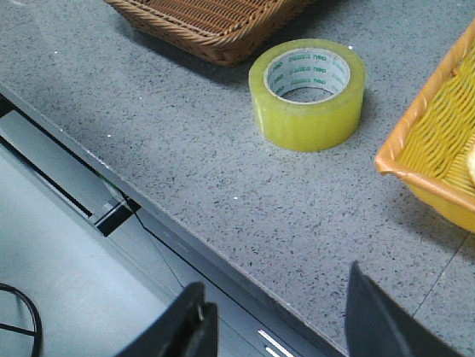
(1) Is the tape seen at <315, 125> lost if only the right half of the frame is kept?
Solution: no
(2) Which way should the tape seen at <315, 125> slide to get closer to the centre of the photo, right or left?
Solution: left
